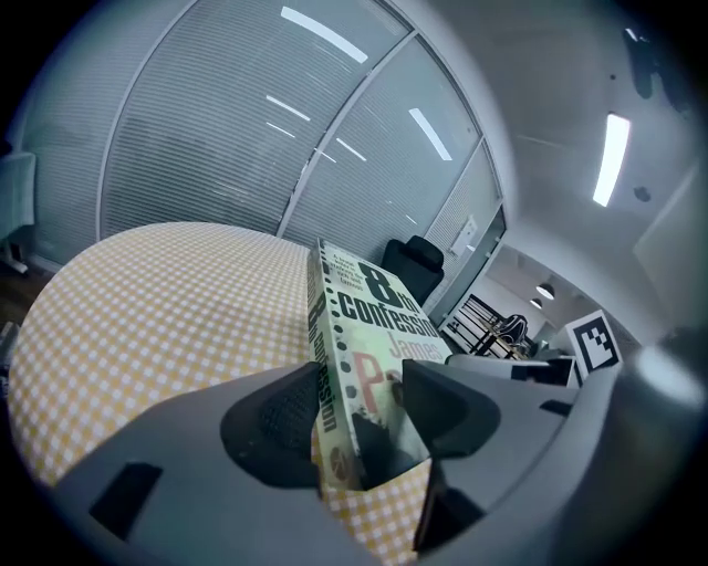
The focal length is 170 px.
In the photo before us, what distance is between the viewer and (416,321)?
0.508ft

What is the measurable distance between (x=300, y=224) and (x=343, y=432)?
0.98 meters

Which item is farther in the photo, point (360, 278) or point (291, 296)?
point (291, 296)

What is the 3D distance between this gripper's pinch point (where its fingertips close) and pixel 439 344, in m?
0.08

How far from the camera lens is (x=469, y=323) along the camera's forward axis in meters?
3.05

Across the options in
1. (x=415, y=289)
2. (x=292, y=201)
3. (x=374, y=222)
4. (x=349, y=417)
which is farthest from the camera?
(x=415, y=289)

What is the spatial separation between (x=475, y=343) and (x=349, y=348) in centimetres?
381.6

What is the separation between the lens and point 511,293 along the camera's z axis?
12.002ft

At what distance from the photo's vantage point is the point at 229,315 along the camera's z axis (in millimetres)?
234

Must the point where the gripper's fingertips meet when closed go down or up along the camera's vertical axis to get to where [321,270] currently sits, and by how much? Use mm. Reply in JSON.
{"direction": "up", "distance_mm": 64}

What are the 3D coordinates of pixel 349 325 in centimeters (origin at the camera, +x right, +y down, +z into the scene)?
(-0.5, 3.0, 11.4)

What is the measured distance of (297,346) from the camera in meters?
0.26

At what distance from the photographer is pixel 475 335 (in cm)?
279.4

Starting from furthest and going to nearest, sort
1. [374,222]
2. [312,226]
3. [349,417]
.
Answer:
1. [374,222]
2. [312,226]
3. [349,417]

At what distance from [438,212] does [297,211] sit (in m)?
1.18

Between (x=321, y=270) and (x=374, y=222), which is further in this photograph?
(x=374, y=222)

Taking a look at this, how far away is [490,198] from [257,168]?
237.3 centimetres

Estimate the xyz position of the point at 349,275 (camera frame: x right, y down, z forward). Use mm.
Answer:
(-7, -6, 153)

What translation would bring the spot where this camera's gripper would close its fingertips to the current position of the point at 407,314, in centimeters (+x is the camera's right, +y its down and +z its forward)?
(4.1, -2.3, 4.5)

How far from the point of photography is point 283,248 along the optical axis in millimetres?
621

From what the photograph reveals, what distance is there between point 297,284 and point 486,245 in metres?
3.05

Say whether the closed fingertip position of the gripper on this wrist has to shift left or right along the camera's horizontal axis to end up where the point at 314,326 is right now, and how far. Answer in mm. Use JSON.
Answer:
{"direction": "left", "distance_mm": 38}

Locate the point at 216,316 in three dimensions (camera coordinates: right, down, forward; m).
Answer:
(-0.221, 0.054, 0.216)

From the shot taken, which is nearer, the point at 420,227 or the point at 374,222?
the point at 374,222

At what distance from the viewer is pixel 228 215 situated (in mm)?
690

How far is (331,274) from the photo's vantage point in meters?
0.14

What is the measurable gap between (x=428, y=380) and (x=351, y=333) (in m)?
0.06
